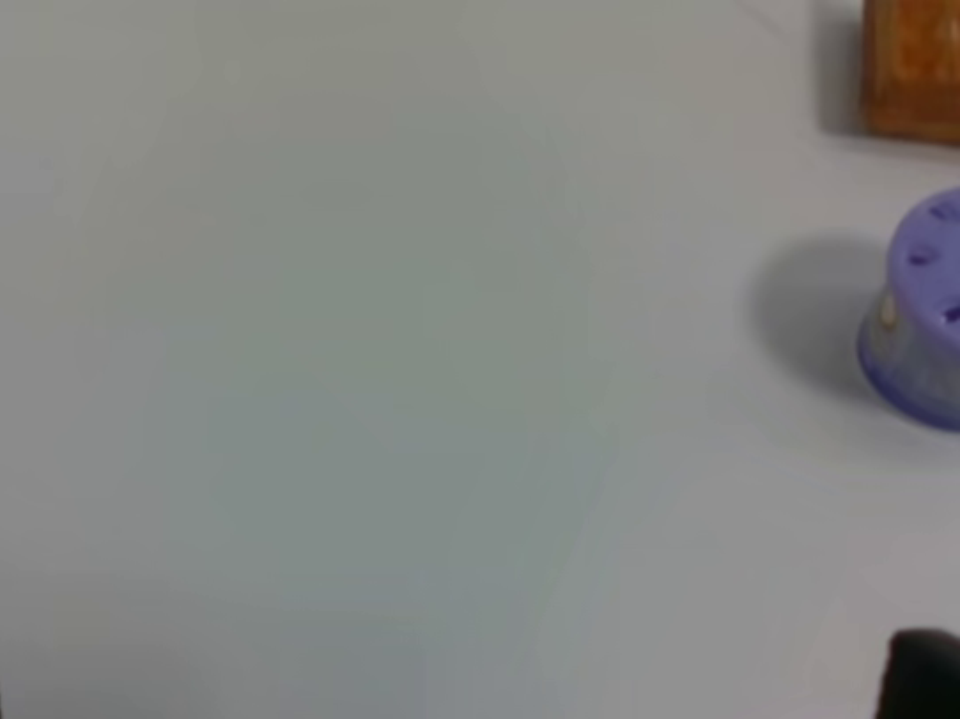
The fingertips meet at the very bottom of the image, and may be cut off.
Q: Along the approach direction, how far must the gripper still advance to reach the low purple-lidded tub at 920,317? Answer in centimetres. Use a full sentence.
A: The axial distance from the jaws to the low purple-lidded tub at 920,317 is 23.4 cm.
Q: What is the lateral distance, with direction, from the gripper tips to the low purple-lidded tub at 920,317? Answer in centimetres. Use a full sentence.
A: The side offset from the fingertips to the low purple-lidded tub at 920,317 works out to 16.5 cm to the right.
